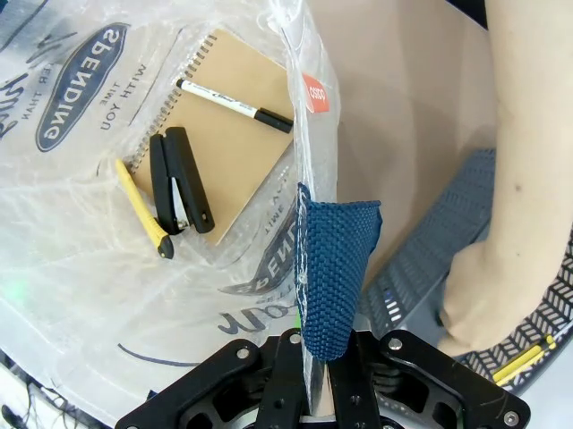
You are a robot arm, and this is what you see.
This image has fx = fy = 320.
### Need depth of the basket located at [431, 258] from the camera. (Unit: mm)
279 millimeters

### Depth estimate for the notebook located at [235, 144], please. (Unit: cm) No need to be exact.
34 centimeters

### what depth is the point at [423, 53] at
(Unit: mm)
314 millimeters

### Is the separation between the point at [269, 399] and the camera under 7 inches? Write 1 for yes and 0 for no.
1

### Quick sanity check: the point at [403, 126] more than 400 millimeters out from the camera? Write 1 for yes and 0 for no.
0

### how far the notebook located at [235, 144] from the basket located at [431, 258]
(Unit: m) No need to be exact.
0.23 meters

